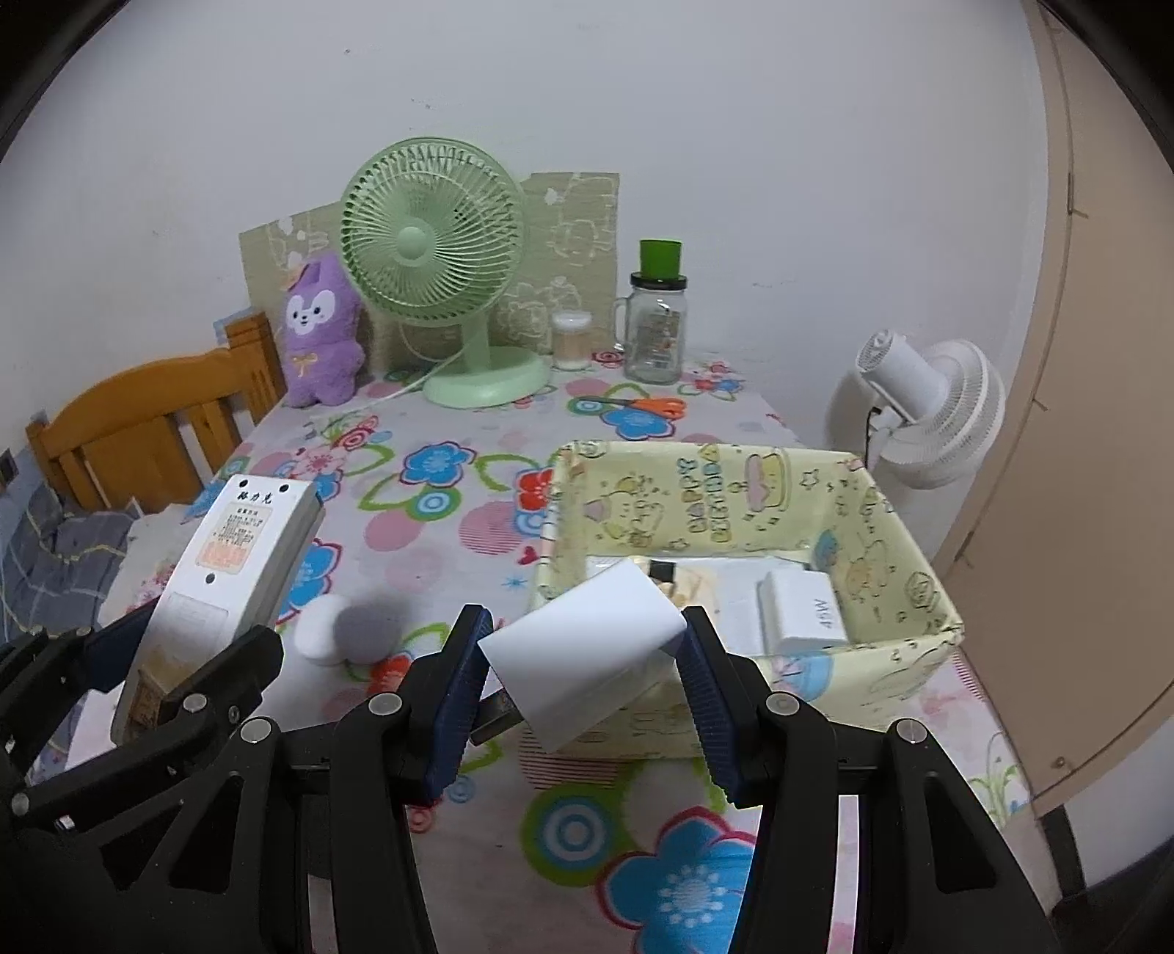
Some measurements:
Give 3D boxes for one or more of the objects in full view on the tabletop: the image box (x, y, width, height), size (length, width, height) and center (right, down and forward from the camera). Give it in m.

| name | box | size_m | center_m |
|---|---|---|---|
| white ball | [294, 593, 56, 73] | [0.048, 0.039, 0.019] | [-0.175, 0.102, 0.250] |

